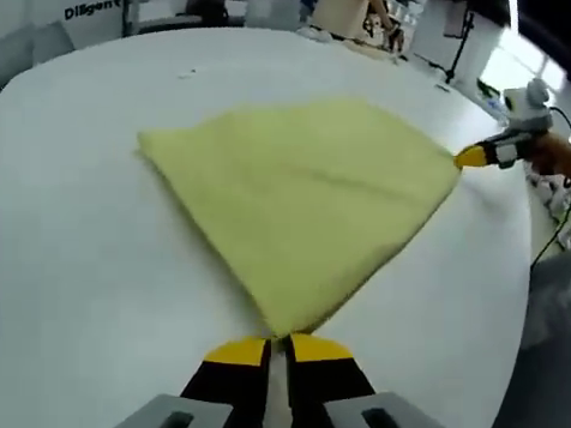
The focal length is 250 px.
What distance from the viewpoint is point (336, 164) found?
0.798 feet

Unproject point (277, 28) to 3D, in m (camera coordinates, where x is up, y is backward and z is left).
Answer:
(1.738, -1.915, 0.056)

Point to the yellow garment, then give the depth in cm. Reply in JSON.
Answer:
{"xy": [301, 198], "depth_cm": 19.7}

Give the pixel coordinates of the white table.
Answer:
(43, 259)

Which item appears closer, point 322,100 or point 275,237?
point 275,237

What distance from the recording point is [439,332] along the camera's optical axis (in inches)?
5.77

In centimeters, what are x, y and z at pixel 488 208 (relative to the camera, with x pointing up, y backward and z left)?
(1.2, -29.1, -30.5)

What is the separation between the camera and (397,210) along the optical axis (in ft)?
0.723

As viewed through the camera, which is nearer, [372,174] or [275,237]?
[275,237]

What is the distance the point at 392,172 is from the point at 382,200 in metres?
0.061

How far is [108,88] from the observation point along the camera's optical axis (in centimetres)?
29.6

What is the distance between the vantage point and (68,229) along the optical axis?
0.445 feet

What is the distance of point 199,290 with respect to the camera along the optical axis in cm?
13.6

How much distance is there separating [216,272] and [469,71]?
14.690 ft

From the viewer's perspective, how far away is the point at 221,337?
121 millimetres

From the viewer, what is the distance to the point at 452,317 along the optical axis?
0.157 meters

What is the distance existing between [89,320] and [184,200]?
10.7 cm

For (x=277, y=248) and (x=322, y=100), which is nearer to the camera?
(x=277, y=248)

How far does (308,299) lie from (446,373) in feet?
0.387
